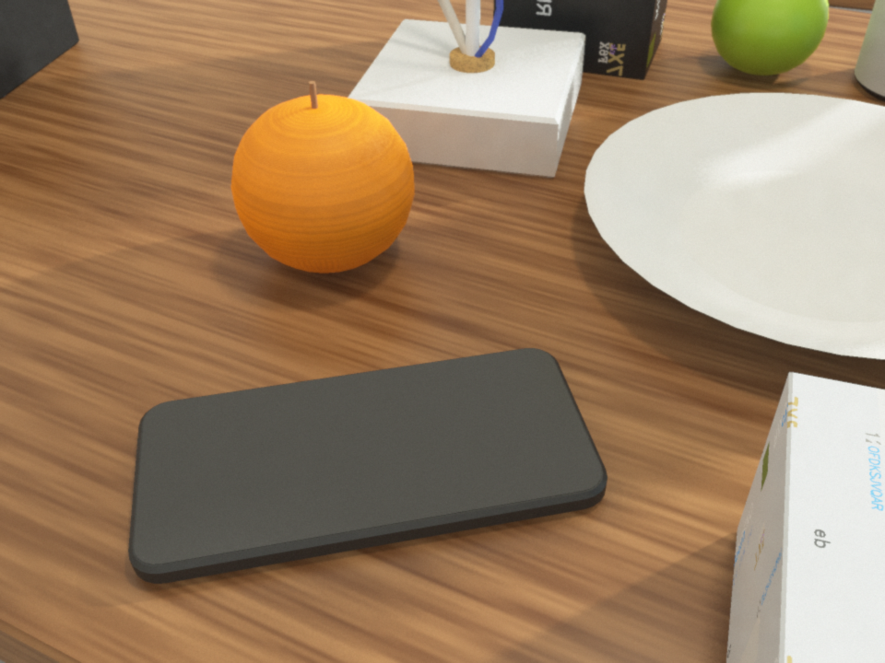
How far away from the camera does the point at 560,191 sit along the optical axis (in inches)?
16.28

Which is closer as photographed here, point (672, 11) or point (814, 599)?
point (814, 599)

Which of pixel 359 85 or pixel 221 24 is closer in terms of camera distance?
pixel 359 85

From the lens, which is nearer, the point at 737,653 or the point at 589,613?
the point at 737,653

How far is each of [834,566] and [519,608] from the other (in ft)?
0.31

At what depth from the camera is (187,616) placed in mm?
247

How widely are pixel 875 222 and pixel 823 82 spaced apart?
14.9 cm

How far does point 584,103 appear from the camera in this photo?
18.94 inches

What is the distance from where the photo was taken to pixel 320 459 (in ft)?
0.92

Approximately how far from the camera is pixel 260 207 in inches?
12.98

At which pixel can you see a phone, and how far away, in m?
[357,463], 0.278 m

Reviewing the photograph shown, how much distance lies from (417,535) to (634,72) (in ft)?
1.10

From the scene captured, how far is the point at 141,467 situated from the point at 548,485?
0.13m

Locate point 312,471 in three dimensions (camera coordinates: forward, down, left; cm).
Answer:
(27.6, 4.4, 4.1)

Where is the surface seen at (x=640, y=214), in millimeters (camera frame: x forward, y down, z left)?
(377, -50, -85)

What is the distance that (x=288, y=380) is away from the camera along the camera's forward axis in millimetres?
319

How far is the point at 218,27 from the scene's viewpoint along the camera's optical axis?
1.877 feet

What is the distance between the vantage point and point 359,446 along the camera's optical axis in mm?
283
